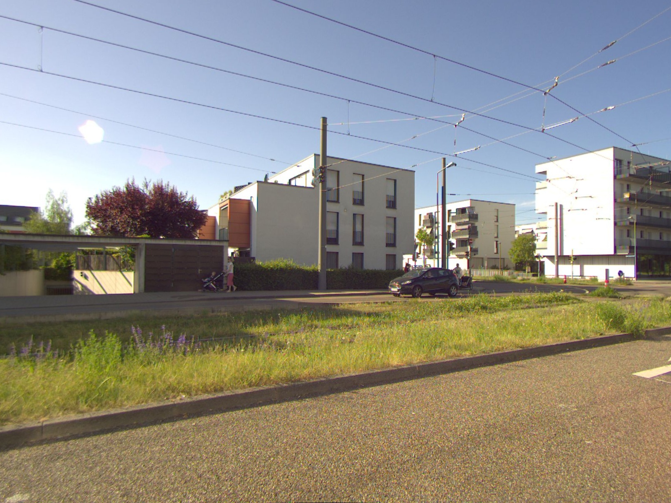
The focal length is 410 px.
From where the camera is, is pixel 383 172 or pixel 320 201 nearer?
pixel 320 201

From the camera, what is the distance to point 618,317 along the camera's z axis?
8538 mm

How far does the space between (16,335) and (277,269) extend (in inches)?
620

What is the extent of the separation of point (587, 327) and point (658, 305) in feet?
20.0

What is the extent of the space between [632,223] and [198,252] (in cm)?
5813

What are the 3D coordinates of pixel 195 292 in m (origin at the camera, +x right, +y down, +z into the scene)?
(-6.45, 1.82, 18.88)

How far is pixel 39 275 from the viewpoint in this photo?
33.8 meters

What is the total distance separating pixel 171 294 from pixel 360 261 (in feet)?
52.2

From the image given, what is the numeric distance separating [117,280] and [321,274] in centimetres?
1299

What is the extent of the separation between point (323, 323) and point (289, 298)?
6.90 metres

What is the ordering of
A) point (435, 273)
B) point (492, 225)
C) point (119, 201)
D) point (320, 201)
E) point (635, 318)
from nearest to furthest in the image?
1. point (635, 318)
2. point (435, 273)
3. point (320, 201)
4. point (119, 201)
5. point (492, 225)

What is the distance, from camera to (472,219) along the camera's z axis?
250 ft

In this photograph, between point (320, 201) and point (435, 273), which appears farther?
point (320, 201)

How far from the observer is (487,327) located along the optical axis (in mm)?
8480

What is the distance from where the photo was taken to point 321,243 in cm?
2451

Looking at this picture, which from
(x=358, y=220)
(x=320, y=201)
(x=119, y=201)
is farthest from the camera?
(x=358, y=220)

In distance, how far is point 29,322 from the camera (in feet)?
32.0

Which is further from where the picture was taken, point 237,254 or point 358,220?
point 358,220

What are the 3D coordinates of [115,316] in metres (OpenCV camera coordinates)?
(-5.74, 1.62, 10.67)

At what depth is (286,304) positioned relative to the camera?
13959mm

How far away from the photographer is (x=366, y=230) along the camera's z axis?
31.6 m

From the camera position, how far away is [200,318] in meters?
10.5

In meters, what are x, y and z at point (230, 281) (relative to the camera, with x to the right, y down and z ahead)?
(-5.39, 1.47, 21.10)
